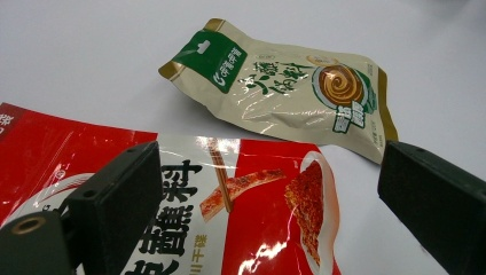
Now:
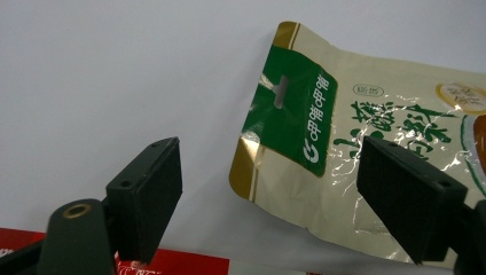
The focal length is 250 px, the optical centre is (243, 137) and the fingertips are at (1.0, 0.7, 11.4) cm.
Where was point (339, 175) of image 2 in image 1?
[237, 95]
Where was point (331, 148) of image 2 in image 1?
[235, 82]
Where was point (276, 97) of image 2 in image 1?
[199, 49]
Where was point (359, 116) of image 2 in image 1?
[256, 68]
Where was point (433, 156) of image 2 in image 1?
[296, 84]
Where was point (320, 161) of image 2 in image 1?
[226, 86]
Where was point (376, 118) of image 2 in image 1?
[267, 69]
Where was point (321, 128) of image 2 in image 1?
[230, 72]
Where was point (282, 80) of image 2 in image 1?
[205, 42]
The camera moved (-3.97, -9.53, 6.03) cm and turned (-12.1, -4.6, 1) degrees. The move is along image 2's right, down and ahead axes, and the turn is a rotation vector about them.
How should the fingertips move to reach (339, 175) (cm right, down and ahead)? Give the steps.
Match in image 1: (237, 95)
Lens distortion: small
With the camera's turn undone = (237, 95) rotated by (12.1, 4.6, -1) degrees = (256, 38)
Shift in y = 38 - 175 = -137 px
Pixels from centre = 38 - 137 = -99 px
Depth = (focal length * move down - pixels from centre * move ahead) / shift = (250 * (-9.53) - (-99) * 6.03) / (-137) = (-2382.5 - (-596.97)) / (-137) = -1785.53 / (-137) = 13.0 cm
Right of the camera = (x - centre x) * depth / focal length = (339 - 243) * 13.0 / 250 = 5.0 cm
Down from the camera = (y - centre y) * depth / focal length = (175 - 137) * 13.0 / 250 = 2.0 cm
From the fingertips = (right, down, depth) - fingertips = (5.0, 2.0, 13.0) - (1.0, 0.7, 11.4) = (4.0, 1.3, 1.6) cm
Between the fingers? maybe
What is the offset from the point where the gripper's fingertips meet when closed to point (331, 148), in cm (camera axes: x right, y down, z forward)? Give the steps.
Match in image 1: (235, 82)
Lens distortion: small
With the camera's turn undone = (235, 82) rotated by (12.1, 4.6, -1) degrees = (254, 23)
Shift in y = 23 - 148 = -125 px
Pixels from centre = 23 - 137 = -114 px
Depth = (focal length * move down - pixels from centre * move ahead) / shift = (250 * (-9.53) - (-114) * 6.03) / (-125) = (-2382.5 - (-687.42)) / (-125) = -1695.08 / (-125) = 13.6 cm
Right of the camera = (x - centre x) * depth / focal length = (331 - 243) * 13.6 / 250 = 4.8 cm
Down from the camera = (y - centre y) * depth / focal length = (148 - 137) * 13.6 / 250 = 0.6 cm
From the fingertips = (right, down, depth) - fingertips = (4.8, 0.6, 13.6) - (1.0, 0.7, 11.4) = (3.8, -0.1, 2.2) cm
Between the fingers? no
